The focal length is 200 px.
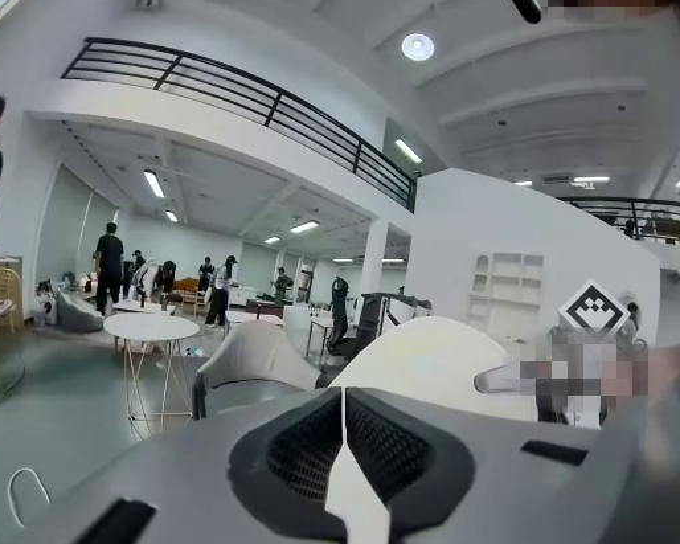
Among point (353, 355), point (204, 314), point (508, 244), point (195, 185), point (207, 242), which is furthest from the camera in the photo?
point (207, 242)

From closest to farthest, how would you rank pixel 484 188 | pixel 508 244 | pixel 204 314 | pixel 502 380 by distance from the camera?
1. pixel 502 380
2. pixel 508 244
3. pixel 484 188
4. pixel 204 314

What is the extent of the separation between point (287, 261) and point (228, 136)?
13.165ft

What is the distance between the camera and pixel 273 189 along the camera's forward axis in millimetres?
3372

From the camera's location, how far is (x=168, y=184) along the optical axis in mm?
3164

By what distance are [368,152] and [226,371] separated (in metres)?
3.879

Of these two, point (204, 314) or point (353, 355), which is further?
point (204, 314)

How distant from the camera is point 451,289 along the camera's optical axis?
2872 millimetres

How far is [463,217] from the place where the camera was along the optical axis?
297.3cm

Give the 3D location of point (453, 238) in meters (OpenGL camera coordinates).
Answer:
(1.864, 0.575, -3.054)

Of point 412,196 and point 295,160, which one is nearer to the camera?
point 295,160

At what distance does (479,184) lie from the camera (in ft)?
9.321

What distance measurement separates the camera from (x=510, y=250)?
2.286m

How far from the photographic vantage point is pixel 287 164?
2.316 metres

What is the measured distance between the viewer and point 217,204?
166.82 inches

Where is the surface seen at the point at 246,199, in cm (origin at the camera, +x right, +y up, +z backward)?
(-191.9, 153.3, -386.2)

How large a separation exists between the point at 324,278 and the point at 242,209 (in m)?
3.274

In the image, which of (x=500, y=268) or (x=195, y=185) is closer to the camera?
(x=500, y=268)

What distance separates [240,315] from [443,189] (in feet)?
12.931

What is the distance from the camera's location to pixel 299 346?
349.9 centimetres

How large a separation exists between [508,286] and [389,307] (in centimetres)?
168.4

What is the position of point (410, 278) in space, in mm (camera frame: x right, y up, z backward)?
(1300, -110, -3556)

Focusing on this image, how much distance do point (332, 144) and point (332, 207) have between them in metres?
1.127
